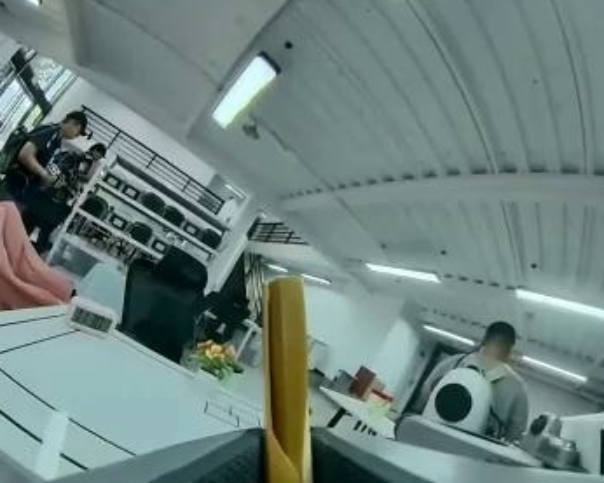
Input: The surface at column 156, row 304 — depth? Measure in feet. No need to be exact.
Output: 4 ft
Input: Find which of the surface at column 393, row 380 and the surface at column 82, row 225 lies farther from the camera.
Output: the surface at column 393, row 380
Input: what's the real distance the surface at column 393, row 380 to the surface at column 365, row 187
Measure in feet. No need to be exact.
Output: 12 ft
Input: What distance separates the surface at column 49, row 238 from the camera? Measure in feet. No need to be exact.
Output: 7 ft
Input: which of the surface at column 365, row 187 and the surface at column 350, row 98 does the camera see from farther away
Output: the surface at column 365, row 187
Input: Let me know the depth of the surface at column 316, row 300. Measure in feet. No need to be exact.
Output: 18 ft
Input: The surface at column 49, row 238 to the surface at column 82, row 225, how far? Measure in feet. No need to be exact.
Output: 2 ft
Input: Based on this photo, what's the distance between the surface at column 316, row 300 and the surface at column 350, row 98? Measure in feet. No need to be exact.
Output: 13 ft
